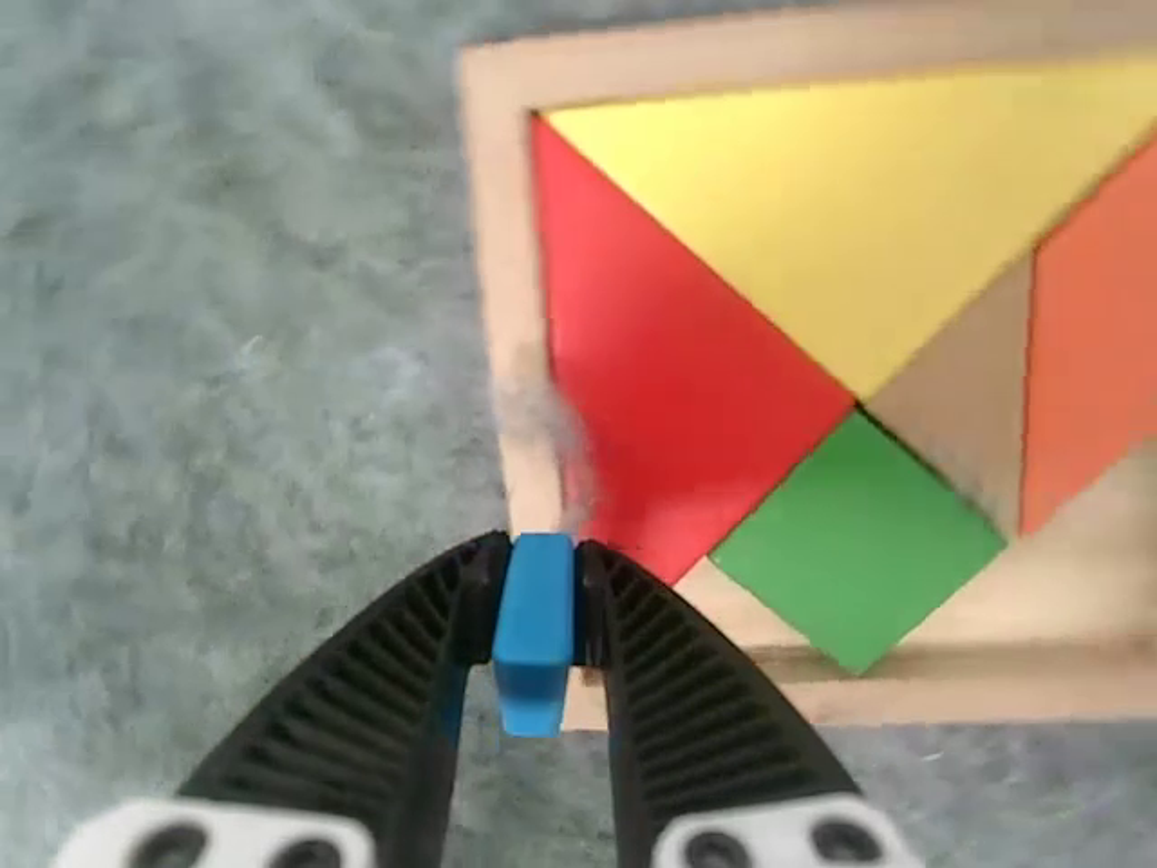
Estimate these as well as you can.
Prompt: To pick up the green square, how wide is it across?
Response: Around 0.036m

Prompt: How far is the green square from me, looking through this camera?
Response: Around 0.138m

